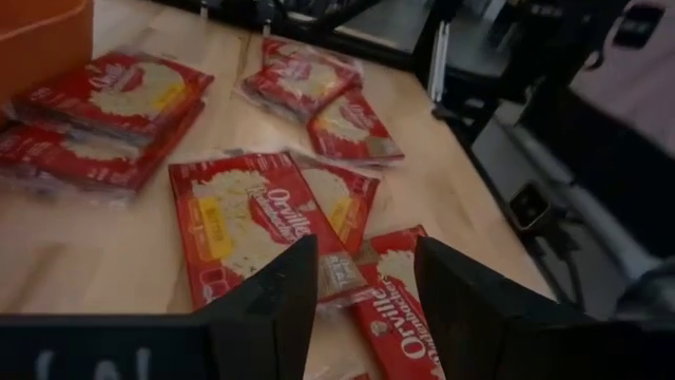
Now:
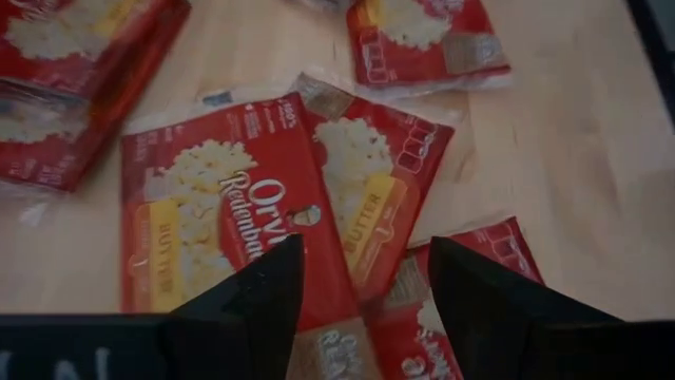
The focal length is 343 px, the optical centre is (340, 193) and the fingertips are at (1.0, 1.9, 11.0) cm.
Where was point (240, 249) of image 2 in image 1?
[267, 221]
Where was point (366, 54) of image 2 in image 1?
[322, 142]
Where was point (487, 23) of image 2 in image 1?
[388, 135]
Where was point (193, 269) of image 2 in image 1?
[238, 230]
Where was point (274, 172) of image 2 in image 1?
[282, 186]
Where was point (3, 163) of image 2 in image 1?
[82, 169]
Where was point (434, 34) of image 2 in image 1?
[360, 136]
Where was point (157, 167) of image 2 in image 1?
[200, 180]
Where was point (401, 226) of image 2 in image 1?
[359, 222]
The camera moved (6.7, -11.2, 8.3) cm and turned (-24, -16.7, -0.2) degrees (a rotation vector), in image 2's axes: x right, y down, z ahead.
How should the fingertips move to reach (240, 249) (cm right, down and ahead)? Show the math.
Match in image 1: (267, 221)
Lens distortion: small
Corrected for the turn = (267, 221) rotated by (24, 16.7, 0.2) degrees = (369, 72)
Parallax in y = 72 - 249 = -177 px
Pixels from centre = 72 - 193 = -121 px
Depth = (focal length · move down - pixels from centre · move ahead) / parallax = (343 · (-11.2) - (-121) · 8.3) / (-177) = (-3841.6 - (-1004.3)) / (-177) = -2837.3 / (-177) = 16.0 cm
Right of the camera = (x - centre x) · depth / focal length = (240 - 340) · 16.0 / 343 = -4.7 cm
Down from the camera = (y - centre y) · depth / focal length = (249 - 193) · 16.0 / 343 = 2.6 cm
From the fingertips = (right, down, depth) - fingertips = (-4.7, 2.6, 16.0) - (1.0, 1.9, 11.0) = (-5.7, 0.7, 5.0) cm
Would closing now pinch that exact spot? no
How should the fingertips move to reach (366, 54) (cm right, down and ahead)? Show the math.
Match in image 1: (322, 142)
Lens distortion: small
Corrected for the turn = (322, 142) rotated by (24, 16.7, 0.2) degrees = (432, -31)
Parallax in y = -31 - 54 = -85 px
Pixels from centre = -31 - 193 = -224 px
Depth = (focal length · move down - pixels from centre · move ahead) / parallax = (343 · (-11.2) - (-224) · 8.3) / (-85) = (-3841.6 - (-1859.2)) / (-85) = -1982.4 / (-85) = 23.3 cm
Right of the camera = (x - centre x) · depth / focal length = (366 - 340) · 23.3 / 343 = 1.8 cm
Down from the camera = (y - centre y) · depth / focal length = (54 - 193) · 23.3 / 343 = -9.4 cm
From the fingertips = (right, down, depth) - fingertips = (1.8, -9.4, 23.3) - (1.0, 1.9, 11.0) = (0.8, -11.3, 12.3) cm
Would closing now pinch that exact spot? no
